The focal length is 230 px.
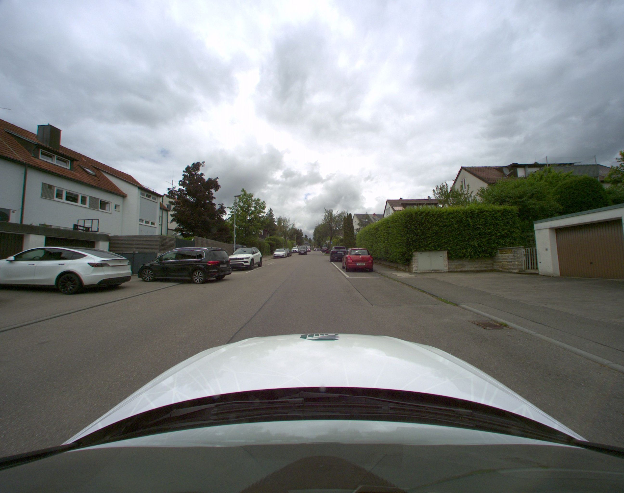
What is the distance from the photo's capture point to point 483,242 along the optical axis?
527 inches

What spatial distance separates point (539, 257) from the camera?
11067 millimetres

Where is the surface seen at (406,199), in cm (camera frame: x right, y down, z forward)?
(2028, -1014, 5235)

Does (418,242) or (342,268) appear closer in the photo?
(418,242)

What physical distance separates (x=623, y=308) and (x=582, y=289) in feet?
8.69

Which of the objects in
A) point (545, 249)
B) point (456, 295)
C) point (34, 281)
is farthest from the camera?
point (545, 249)

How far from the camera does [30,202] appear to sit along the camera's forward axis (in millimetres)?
14952

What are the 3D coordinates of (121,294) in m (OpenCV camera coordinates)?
(-7.00, 1.74, 8.41)

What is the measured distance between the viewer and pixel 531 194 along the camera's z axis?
549 inches

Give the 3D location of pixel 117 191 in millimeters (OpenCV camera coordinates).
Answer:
(-18211, -4865, 21335)

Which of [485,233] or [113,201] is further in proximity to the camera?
[113,201]

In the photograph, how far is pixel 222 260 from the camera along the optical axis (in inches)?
431

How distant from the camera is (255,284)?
9.75m

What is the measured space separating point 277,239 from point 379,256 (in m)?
42.2

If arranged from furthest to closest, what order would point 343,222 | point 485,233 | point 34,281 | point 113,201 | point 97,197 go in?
point 343,222
point 113,201
point 97,197
point 485,233
point 34,281

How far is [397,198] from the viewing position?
52.8 m

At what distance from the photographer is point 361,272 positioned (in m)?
14.0

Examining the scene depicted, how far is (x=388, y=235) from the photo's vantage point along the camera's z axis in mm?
15695

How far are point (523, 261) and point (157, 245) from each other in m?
20.5

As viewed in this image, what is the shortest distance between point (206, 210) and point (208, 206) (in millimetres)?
1315

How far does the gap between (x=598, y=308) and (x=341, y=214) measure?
1626 inches

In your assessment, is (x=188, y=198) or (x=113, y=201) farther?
(x=188, y=198)

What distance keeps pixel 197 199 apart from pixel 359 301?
30.8 m
